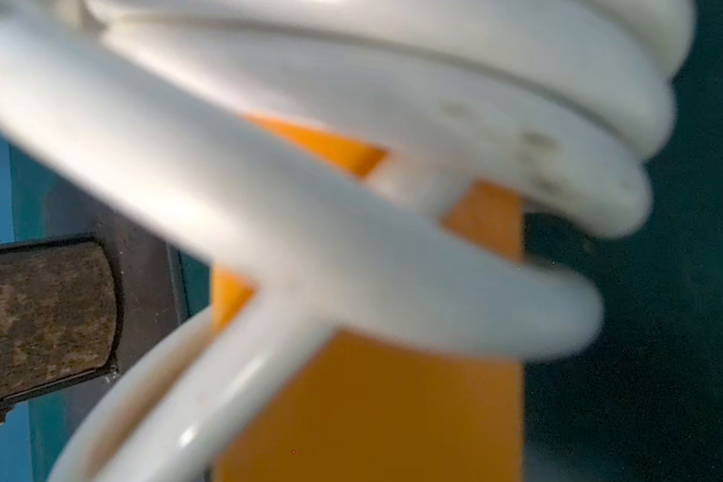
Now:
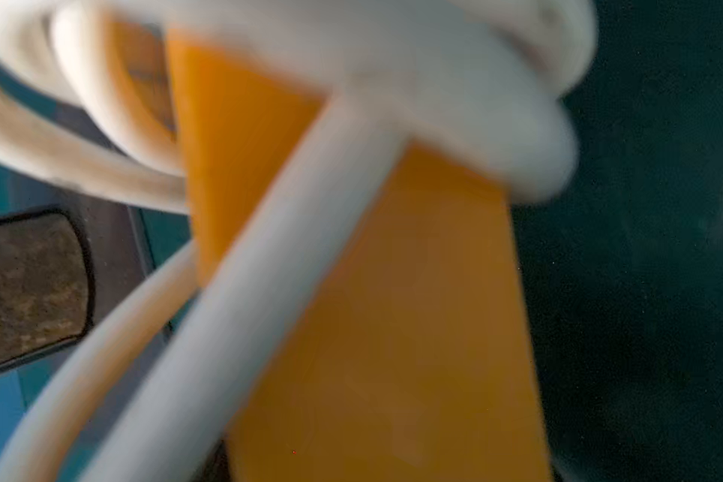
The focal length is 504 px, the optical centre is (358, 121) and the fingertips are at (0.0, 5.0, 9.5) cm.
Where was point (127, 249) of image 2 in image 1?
[162, 288]
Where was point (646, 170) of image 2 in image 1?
out of view
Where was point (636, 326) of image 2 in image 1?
[713, 463]
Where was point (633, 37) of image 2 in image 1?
out of view
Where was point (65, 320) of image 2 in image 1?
[91, 353]
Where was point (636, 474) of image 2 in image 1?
out of view
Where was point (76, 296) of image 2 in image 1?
[104, 329]
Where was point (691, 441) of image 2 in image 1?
out of view
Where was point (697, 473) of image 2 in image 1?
out of view
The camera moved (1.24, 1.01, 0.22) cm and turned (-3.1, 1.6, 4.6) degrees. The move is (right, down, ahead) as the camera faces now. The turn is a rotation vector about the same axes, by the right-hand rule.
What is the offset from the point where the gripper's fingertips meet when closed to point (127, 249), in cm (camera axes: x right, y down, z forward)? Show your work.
Match in image 1: (162, 288)
Lens distortion: small
Without the rotation = (162, 288) rotated by (3.1, -1.6, -4.6) degrees = (162, 275)
Parallax in x = 162 - 127 = 35 px
Pixels from centre = 162 - 358 = -196 px
Depth = (focal length * move right - pixels from centre * move ahead) / parallax = (504 * 1.24 - (-196) * 0.22) / 35 = (624.96 - (-43.12)) / 35 = 668.08 / 35 = 19.1 cm
Right of the camera ~ -8.7 cm
Down from the camera ~ 4.5 cm
From the fingertips = (right, down, depth) - fingertips = (-8.7, 4.5, 19.1) - (0.0, 5.0, 9.5) = (-8.7, -0.5, 9.6) cm
If I closed now, would that point be between the fingertips? no
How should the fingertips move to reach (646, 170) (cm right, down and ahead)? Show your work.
Match in image 1: out of view, so can't triangulate
Estimated depth ~ 7.7 cm
Right of the camera = (x - centre x) * depth / focal length = (646 - 358) * 7.7 / 504 = 4.4 cm
Down from the camera = (y - centre y) * depth / focal length = (170 - 121) * 7.7 / 504 = 0.7 cm
From the fingertips = (right, down, depth) - fingertips = (4.4, 0.7, 7.7) - (0.0, 5.0, 9.5) = (4.4, -4.3, -1.8) cm
If I closed now, would that point be between the fingertips? no
